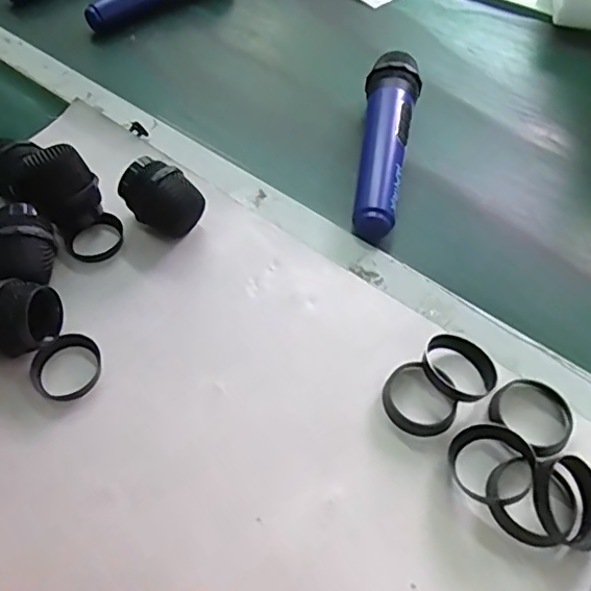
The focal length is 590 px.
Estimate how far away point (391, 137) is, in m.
0.474
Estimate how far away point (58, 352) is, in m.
0.378
